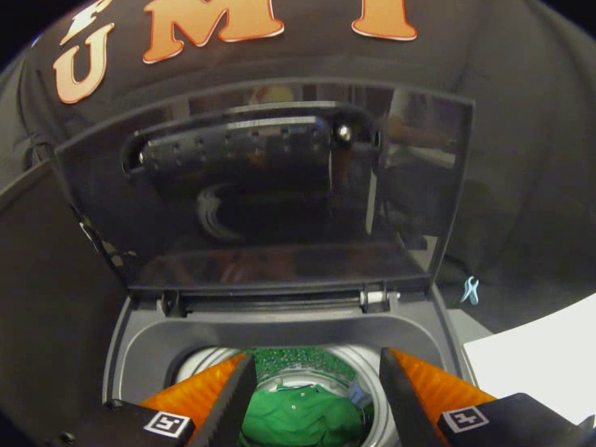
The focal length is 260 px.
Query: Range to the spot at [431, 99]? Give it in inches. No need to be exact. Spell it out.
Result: Six inches.
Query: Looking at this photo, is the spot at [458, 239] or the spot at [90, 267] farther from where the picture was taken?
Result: The spot at [458, 239].
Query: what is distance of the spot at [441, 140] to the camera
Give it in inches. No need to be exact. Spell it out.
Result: Seven inches.
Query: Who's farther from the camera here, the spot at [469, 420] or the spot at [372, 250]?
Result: The spot at [372, 250].
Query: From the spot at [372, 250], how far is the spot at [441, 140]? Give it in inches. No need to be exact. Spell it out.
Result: Six inches.
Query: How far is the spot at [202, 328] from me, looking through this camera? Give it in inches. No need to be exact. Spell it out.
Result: Eleven inches.
